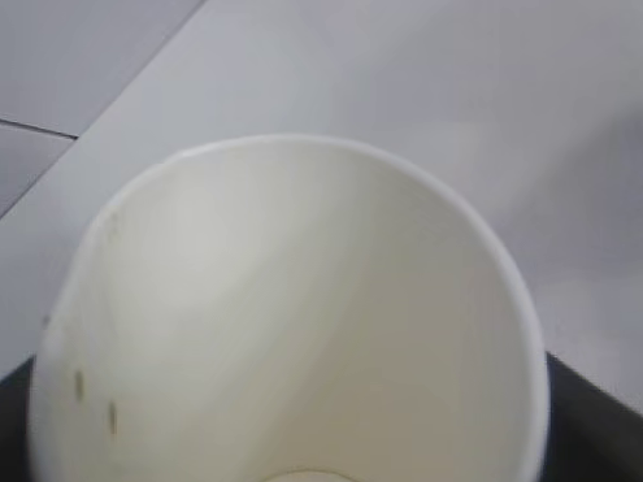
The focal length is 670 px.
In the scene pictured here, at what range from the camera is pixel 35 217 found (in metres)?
0.375

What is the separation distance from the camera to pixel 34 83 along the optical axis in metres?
0.301

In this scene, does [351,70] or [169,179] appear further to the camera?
[351,70]

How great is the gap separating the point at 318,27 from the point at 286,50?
0.020 m

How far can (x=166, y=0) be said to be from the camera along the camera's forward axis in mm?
320

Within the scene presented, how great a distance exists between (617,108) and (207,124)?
197 mm

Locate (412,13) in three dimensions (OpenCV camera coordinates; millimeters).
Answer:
(44, -110, 321)

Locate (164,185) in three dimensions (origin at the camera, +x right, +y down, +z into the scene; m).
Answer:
(-0.027, -0.010, 0.114)

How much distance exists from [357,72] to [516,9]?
0.256 feet

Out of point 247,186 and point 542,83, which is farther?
point 542,83

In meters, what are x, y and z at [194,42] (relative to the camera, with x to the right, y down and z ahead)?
(-0.067, -0.105, 0.347)

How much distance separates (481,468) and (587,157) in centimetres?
22.8

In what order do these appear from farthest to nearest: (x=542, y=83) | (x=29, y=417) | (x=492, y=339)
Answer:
(x=542, y=83) > (x=492, y=339) > (x=29, y=417)

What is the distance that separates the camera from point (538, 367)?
10.1 centimetres

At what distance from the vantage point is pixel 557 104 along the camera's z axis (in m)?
0.309

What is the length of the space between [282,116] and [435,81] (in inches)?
3.05

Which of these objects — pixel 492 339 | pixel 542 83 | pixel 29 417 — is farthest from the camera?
pixel 542 83

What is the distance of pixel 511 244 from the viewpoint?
12.47 inches

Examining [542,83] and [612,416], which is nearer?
[612,416]

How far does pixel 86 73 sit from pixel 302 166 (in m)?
0.237

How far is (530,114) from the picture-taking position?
1.026 feet

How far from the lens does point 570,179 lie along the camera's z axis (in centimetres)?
30.9

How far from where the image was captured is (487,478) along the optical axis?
11.0 centimetres
